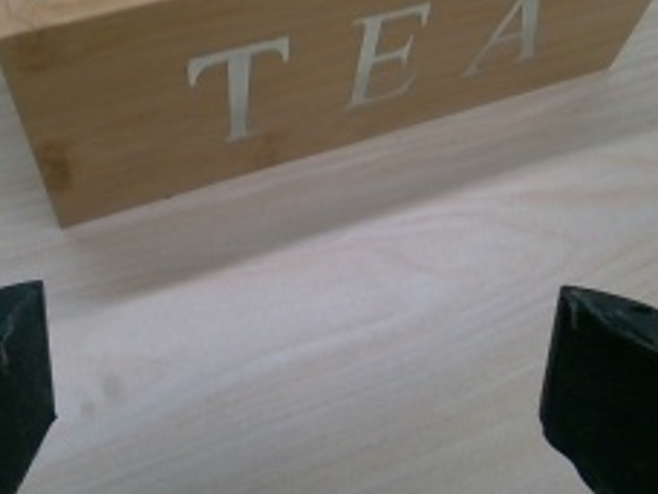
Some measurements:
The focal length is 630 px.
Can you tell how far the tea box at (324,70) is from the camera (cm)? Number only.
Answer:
20.2
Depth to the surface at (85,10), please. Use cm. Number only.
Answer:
15.0
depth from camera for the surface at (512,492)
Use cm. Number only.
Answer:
16.9
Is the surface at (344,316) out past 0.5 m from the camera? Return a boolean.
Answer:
false
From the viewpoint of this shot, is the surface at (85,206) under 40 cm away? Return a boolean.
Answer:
true
